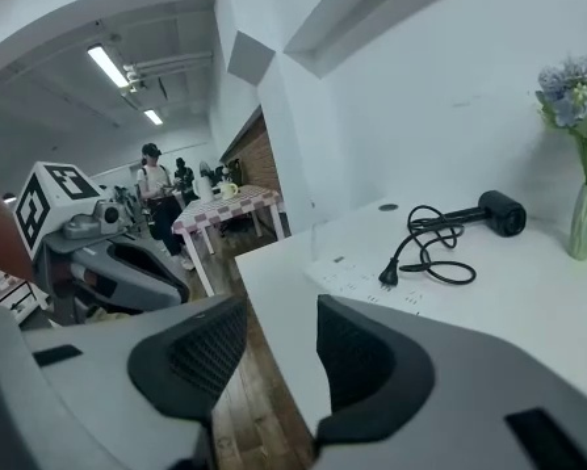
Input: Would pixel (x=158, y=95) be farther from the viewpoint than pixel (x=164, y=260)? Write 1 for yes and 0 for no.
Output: 1
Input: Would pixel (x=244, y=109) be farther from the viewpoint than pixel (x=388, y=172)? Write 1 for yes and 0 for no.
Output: 1
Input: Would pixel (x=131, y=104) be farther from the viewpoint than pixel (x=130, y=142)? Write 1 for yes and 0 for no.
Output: 0
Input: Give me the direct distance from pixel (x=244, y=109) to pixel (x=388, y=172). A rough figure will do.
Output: Straight line: 5 feet.
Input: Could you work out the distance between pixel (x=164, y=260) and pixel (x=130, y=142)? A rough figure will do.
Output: They're about 20 feet apart.
